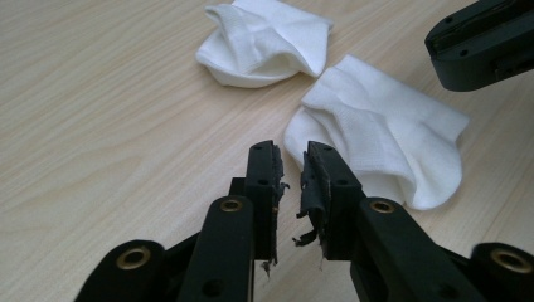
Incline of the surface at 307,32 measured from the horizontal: 9°
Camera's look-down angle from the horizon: 58°
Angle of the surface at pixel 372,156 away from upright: 72°
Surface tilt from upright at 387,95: 83°
